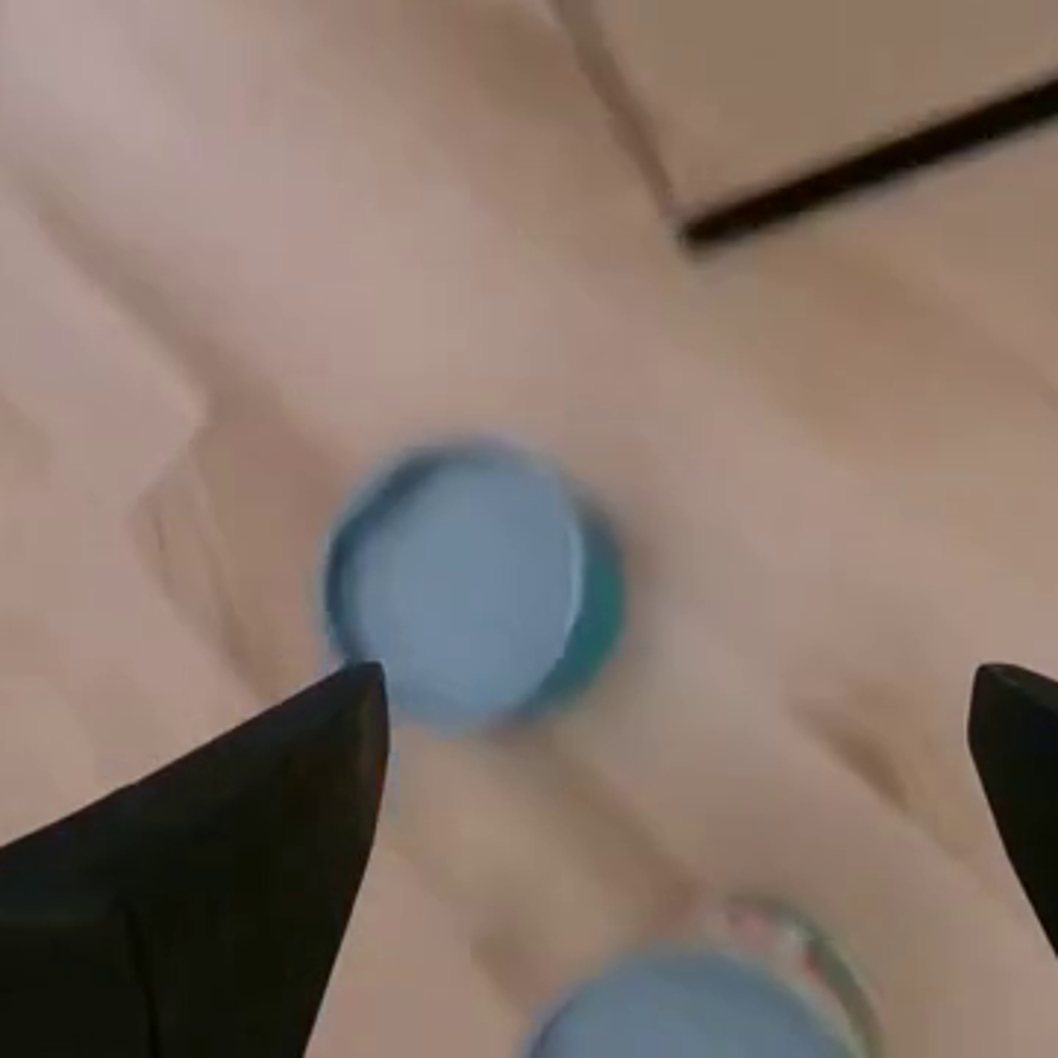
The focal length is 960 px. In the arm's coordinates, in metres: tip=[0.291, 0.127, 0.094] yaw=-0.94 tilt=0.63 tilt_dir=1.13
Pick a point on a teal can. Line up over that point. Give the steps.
Teal can: at (465, 583)
Going straight down, the gripper lands at: (816, 709)
Gap right in the picture ≈ -0.071 m
Gap up in the picture ≈ 0.026 m
Picture right, in the arm's axes = (cos(yaw), sin(yaw)) = (cos(-0.94), sin(-0.94)) = (0.590, -0.808)
Picture up, in the arm's axes = (-sin(yaw), cos(yaw)) = (0.808, 0.590)
Move = gap right * picture right + gap up * picture up = -0.071 * (0.590, -0.808) + 0.026 * (0.808, 0.590) = (-0.021, 0.073) m
Target = tip + move = (0.291, 0.127) + (-0.021, 0.073) = (0.270, 0.200) m
Distance to move = sqrt((-0.021)^2 + 0.073^2) = 0.076 m
Lined up to begin with (within 0.02 m)? 0.076 >= 0.02, so no
